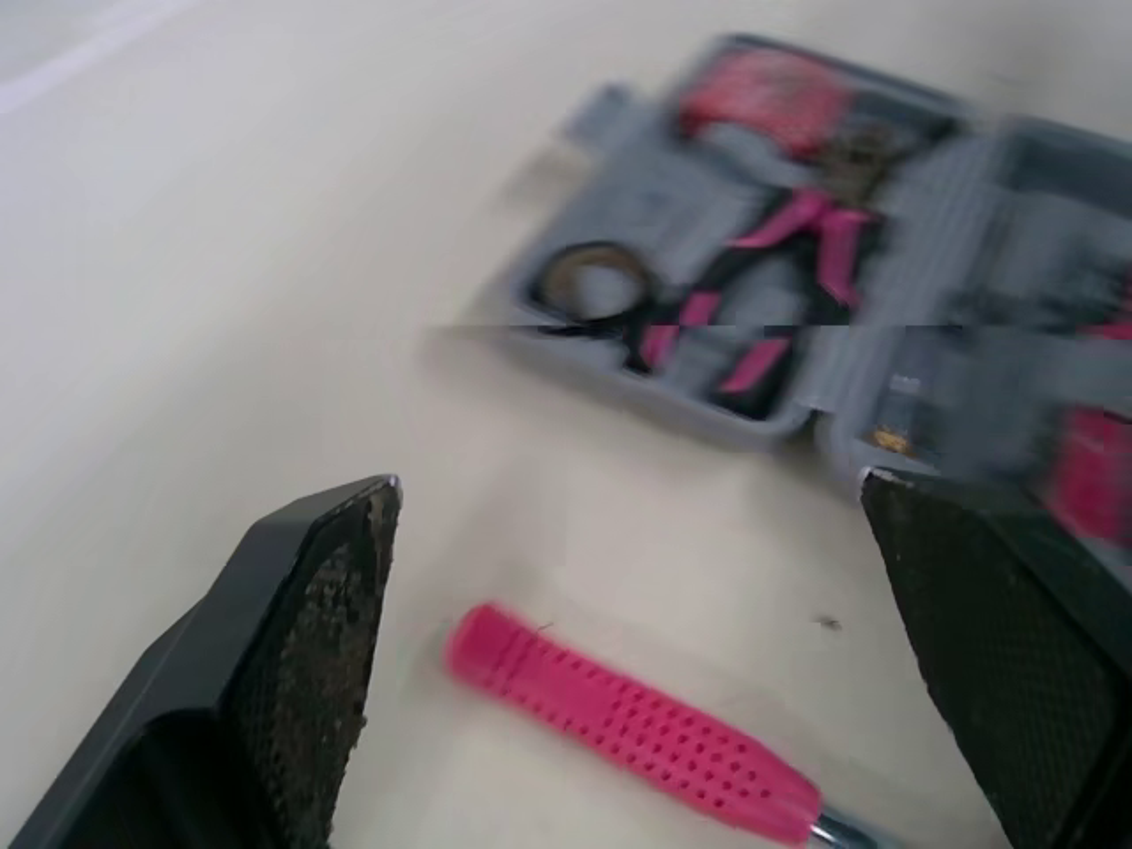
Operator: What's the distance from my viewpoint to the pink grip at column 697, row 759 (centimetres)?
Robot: 17.0
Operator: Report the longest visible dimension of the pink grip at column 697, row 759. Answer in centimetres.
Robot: 10.0
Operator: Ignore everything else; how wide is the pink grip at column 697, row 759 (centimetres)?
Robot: 2.0
